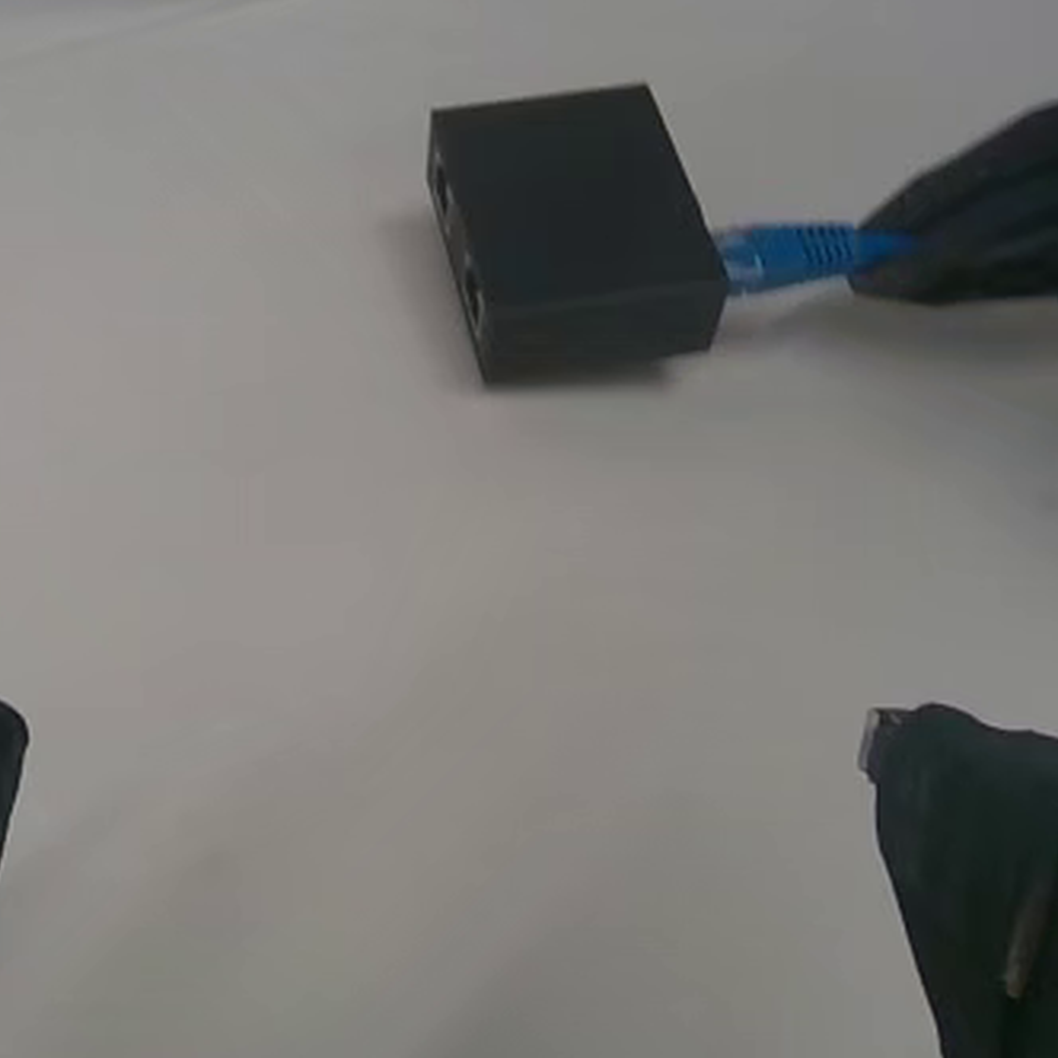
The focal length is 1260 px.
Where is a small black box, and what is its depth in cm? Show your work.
Location: (587, 269)
Edges: (450, 258), (695, 201)
Size in pixels = √((695 - 450)² + (258 - 201)²) = 252 px
Actual size ≈ 4.8 cm
Depth = focal length × actual size / size in pixels = 1260 × 4.8 / 252 = 24.0 cm
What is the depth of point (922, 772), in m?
0.091
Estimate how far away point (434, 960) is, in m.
0.162
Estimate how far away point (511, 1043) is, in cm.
15.5
